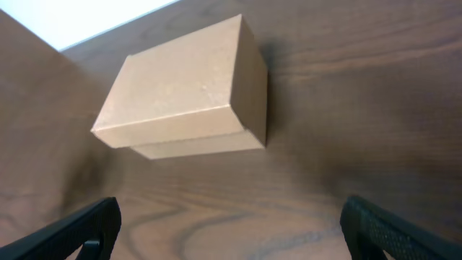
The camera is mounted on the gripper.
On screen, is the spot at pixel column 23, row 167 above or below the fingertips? above
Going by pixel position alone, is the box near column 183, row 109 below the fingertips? no
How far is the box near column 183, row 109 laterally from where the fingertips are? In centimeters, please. left: 4.5 centimeters
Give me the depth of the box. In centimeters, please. 23.1 centimeters
